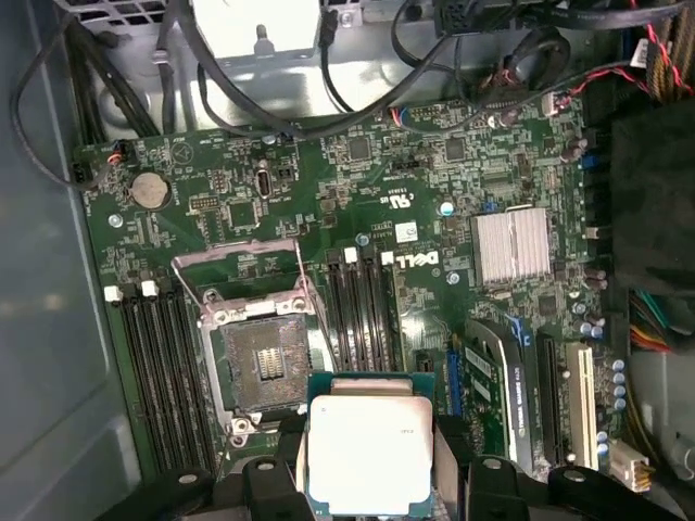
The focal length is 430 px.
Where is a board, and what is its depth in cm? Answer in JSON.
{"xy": [387, 189], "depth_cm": 26.3}
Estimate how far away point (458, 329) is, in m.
0.278
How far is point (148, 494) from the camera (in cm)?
9.2
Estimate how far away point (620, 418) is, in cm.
29.4
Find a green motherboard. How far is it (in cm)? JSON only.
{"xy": [375, 211], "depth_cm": 26.4}
